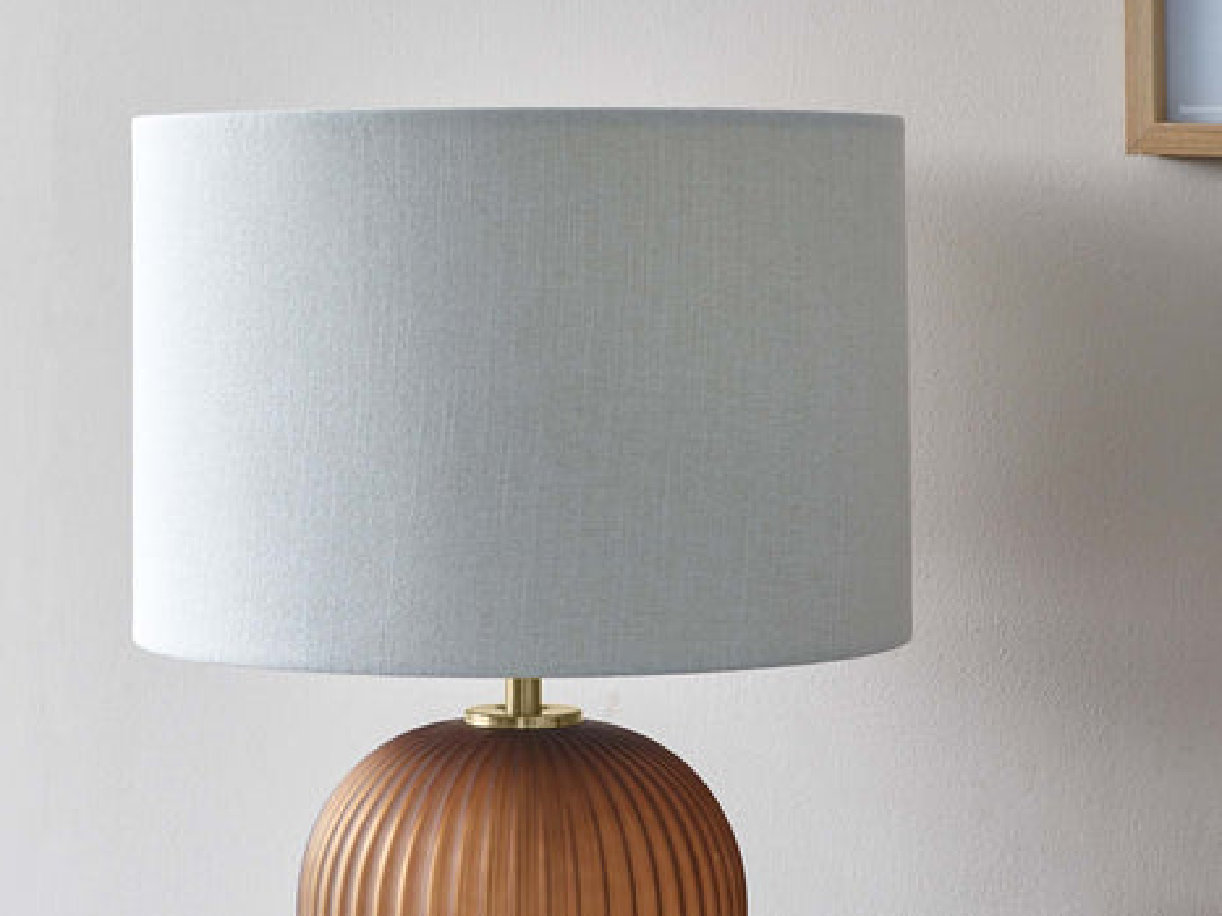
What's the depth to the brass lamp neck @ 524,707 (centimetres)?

around 185.5 centimetres

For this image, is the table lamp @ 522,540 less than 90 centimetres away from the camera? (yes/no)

no

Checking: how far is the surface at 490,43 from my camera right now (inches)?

around 79.9 inches

